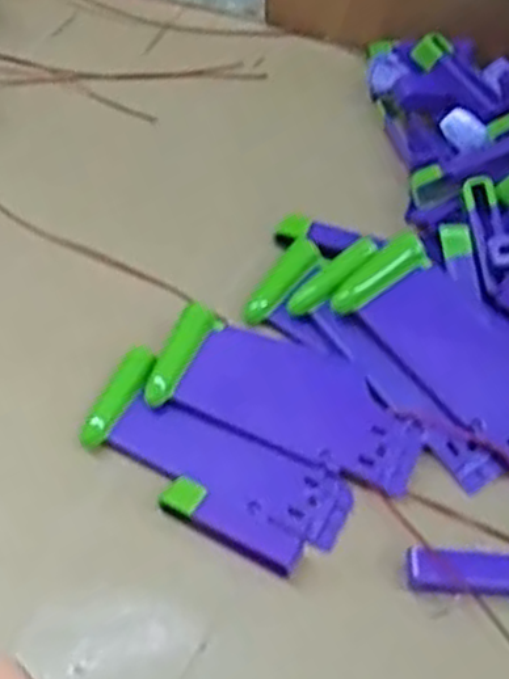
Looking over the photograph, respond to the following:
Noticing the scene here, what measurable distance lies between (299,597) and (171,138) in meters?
0.201

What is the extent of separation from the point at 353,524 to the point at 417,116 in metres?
0.179

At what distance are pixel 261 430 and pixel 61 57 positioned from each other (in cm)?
22.0

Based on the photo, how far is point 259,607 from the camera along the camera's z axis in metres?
0.297

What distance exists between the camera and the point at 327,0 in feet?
1.388

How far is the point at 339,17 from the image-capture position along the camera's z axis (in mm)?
427

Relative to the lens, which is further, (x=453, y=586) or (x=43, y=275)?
(x=43, y=275)

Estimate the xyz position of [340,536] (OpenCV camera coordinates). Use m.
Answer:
(0.026, 0.060, 0.307)

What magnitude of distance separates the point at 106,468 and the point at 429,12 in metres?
0.233

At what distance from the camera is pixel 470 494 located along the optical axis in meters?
0.314

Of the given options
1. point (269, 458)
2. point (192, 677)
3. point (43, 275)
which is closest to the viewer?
point (192, 677)

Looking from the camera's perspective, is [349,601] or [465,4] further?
[465,4]

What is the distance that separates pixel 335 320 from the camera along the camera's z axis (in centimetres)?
33.3

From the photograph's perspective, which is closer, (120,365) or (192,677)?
(192,677)

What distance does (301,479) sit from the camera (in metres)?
0.312

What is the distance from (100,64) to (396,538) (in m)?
0.252

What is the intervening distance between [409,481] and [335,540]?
0.031 metres

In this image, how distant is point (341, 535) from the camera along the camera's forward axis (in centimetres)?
30.7

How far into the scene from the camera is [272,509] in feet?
1.009

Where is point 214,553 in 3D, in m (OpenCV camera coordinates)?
(-0.013, 0.065, 0.305)

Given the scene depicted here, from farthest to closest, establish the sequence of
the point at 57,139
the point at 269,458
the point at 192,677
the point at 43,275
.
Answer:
the point at 57,139
the point at 43,275
the point at 269,458
the point at 192,677

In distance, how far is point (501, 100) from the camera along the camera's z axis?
38.0cm

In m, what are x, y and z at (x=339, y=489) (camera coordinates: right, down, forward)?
(0.027, 0.047, 0.312)
